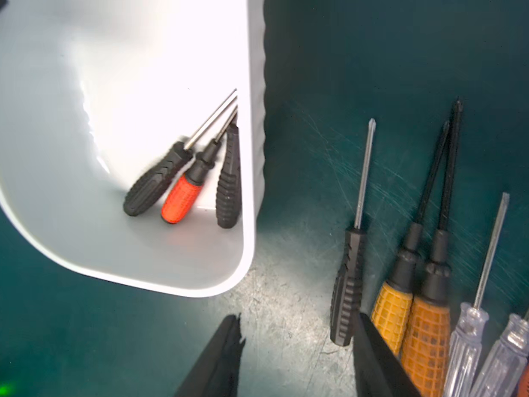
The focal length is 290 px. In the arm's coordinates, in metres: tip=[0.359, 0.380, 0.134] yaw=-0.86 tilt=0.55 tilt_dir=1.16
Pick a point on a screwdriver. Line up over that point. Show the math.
Screwdriver: at (345, 302)
Where the gripper would land: (338, 261)
Gap right in the picture ≈ 0.007 m
Gap up in the picture ≈ -0.021 m
Picture right, in the arm's axes = (cos(yaw), sin(yaw)) = (cos(-0.86), sin(-0.86)) = (0.652, -0.758)
Picture up, in the arm's axes = (-sin(yaw), cos(yaw)) = (0.758, 0.652)
Move = gap right × picture right + gap up × picture up = 0.007 × (0.652, -0.758) + (-0.021) × (0.758, 0.652) = (-0.011, -0.019) m
Target = tip + move = (0.359, 0.380) + (-0.011, -0.019) = (0.348, 0.361) m
Length of the move = √((-0.011)² + (-0.019)²) = 0.022 m
Lined up before the move (within 0.02 m)? 0.022 ≥ 0.02, so no
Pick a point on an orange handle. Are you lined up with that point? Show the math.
Orange handle: at (183, 196)
Where the gripper would land: (338, 261)
Gap right in the picture ≈ -0.107 m
Gap up in the picture ≈ 0.042 m
Picture right, in the arm's axes = (cos(yaw), sin(yaw)) = (cos(-0.86), sin(-0.86)) = (0.652, -0.758)
Picture up, in the arm's axes = (-sin(yaw), cos(yaw)) = (0.758, 0.652)
Move = gap right × picture right + gap up × picture up = -0.107 × (0.652, -0.758) + 0.042 × (0.758, 0.652) = (-0.038, 0.108) m
Target = tip + move = (0.359, 0.380) + (-0.038, 0.108) = (0.321, 0.488) m
Length of the move = √((-0.038)² + 0.108²) = 0.114 m
Lined up (within 0.02 m)? 0.114 ≥ 0.02, so no
